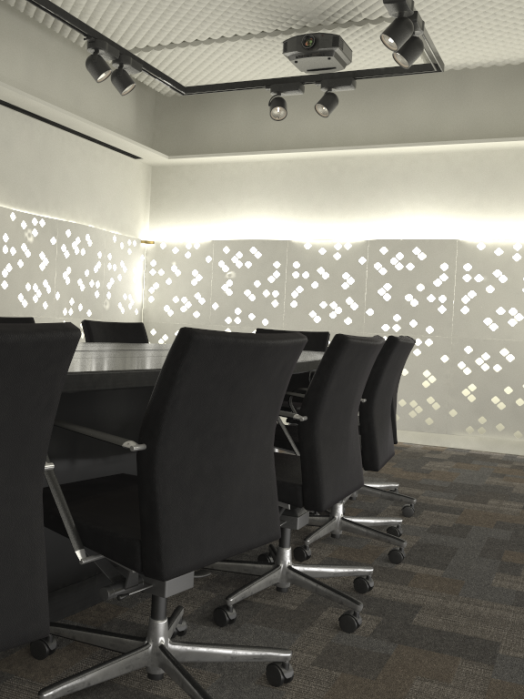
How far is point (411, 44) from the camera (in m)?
3.30
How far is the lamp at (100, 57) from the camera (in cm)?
382.3
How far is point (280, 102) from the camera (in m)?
4.27
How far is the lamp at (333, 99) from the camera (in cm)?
421.3
